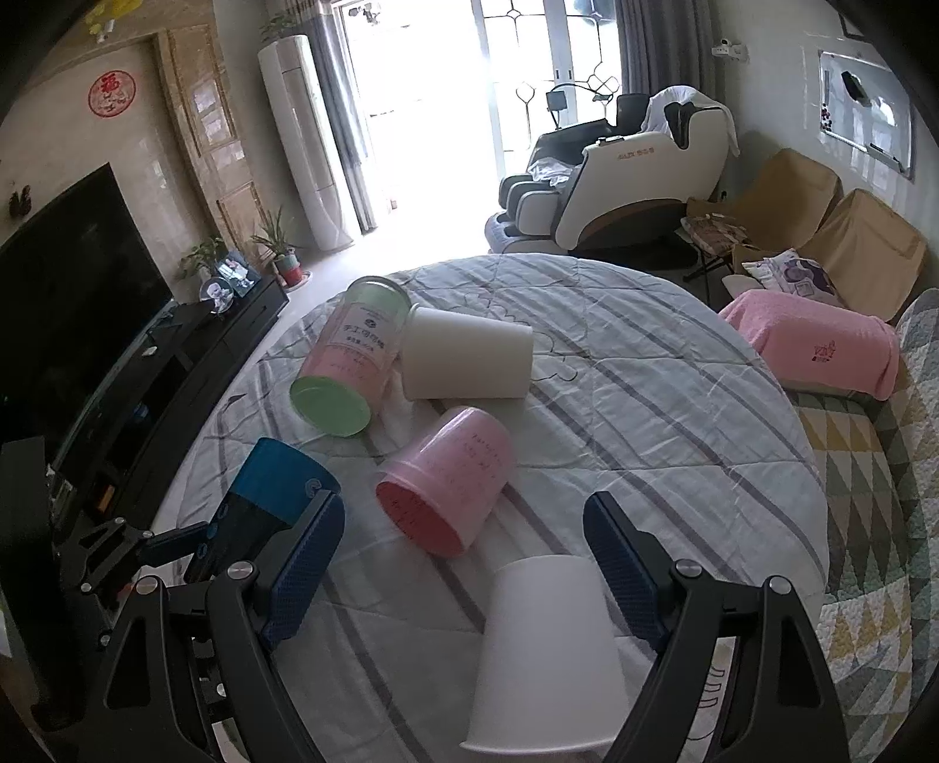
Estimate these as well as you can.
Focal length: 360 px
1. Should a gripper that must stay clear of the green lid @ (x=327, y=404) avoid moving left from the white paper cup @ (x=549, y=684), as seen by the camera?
yes
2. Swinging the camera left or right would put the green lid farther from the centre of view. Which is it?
right
